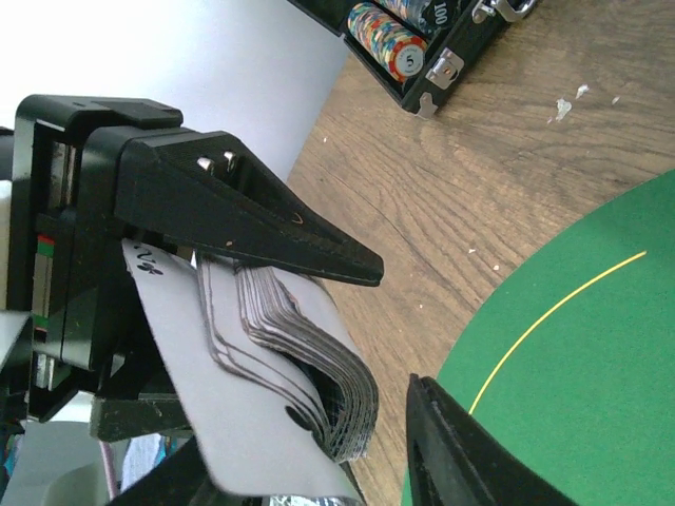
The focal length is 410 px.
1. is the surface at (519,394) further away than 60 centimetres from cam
No
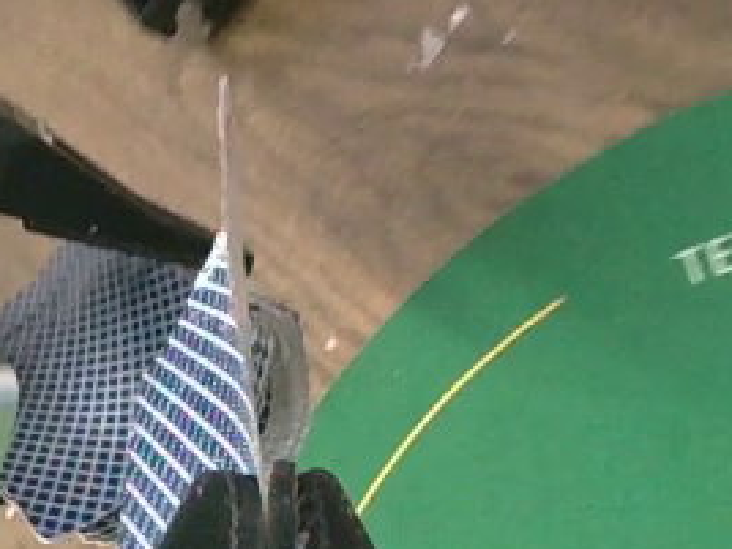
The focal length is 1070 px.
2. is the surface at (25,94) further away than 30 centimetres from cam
Yes
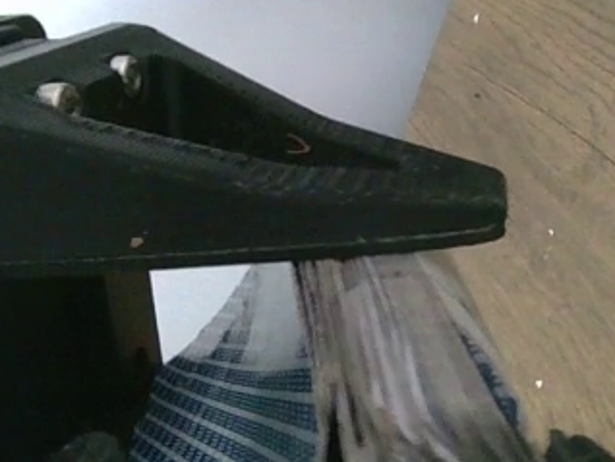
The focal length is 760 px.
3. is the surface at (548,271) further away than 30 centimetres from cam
Yes
